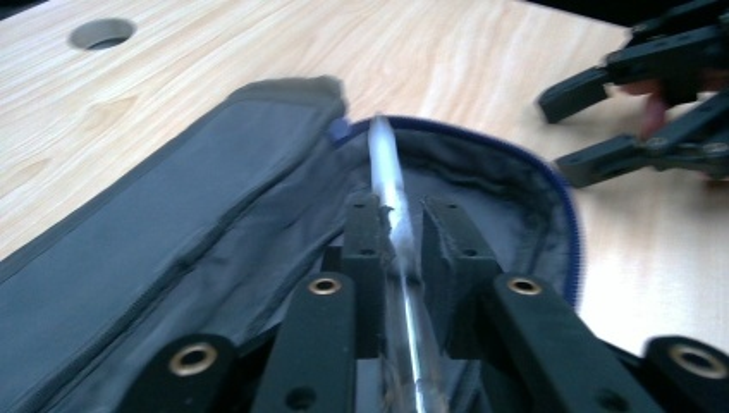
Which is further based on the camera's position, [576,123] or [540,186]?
[576,123]

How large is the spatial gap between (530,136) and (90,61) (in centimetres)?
33.2

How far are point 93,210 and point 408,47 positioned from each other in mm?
251

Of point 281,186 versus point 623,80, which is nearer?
point 281,186

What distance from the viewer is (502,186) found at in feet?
0.60

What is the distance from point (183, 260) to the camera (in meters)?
0.14

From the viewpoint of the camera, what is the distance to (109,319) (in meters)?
0.13

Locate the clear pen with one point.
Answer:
[389, 184]

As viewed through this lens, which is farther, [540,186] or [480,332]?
[540,186]

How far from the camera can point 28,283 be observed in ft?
0.52

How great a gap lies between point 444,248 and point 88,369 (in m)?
0.12

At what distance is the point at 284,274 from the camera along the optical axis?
16.8 cm

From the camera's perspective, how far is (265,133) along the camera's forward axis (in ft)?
0.62

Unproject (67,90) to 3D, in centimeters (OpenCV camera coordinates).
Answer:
(-21.2, -8.3, 26.5)

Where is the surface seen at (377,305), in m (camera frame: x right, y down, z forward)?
(0.003, 0.021, 0.080)

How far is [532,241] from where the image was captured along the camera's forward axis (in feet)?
0.54

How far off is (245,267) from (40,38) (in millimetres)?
307

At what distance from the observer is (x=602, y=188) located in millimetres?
221
